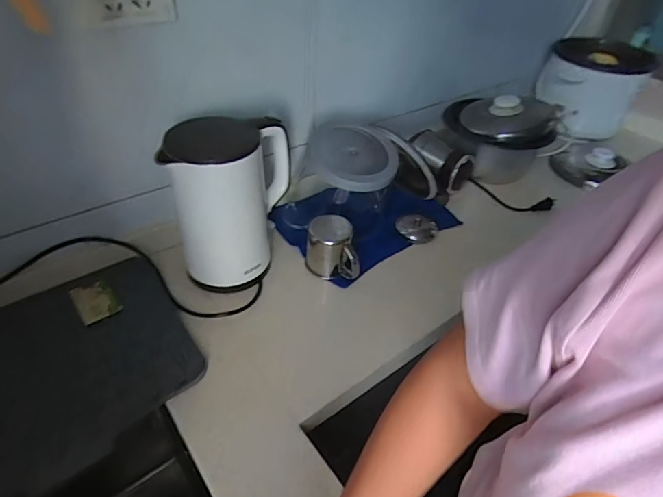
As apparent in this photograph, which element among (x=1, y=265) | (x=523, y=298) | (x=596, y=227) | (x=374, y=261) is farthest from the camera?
(x=374, y=261)

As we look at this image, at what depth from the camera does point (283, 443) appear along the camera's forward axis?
1.746 ft

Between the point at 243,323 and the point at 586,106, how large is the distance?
1.075 meters

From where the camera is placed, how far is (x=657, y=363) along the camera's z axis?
0.182 m

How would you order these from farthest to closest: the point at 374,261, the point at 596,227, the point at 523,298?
the point at 374,261 → the point at 523,298 → the point at 596,227

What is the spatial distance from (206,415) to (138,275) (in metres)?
0.271

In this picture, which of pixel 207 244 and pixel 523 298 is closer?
pixel 523 298

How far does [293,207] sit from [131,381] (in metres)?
0.407

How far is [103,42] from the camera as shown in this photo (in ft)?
1.785

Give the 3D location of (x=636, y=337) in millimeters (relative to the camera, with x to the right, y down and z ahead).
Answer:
(134, 39, 192)

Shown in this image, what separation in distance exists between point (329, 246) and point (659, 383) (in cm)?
53.3

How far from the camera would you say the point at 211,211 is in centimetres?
59.4

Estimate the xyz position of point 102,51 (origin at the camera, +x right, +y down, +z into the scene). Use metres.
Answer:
(-0.290, -0.250, 0.551)

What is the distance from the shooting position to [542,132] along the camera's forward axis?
3.115ft

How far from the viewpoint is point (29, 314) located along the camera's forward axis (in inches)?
24.56

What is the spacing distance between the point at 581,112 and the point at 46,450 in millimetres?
1327

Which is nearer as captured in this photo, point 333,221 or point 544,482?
point 544,482

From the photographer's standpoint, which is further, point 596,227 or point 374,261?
point 374,261

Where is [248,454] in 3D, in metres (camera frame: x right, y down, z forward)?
(-0.099, 0.245, 0.519)

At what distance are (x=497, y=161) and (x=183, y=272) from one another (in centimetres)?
68.5

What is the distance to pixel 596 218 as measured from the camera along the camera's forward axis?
0.676 feet

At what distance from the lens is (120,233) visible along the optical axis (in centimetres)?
69.9

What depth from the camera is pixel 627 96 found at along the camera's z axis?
47.59 inches
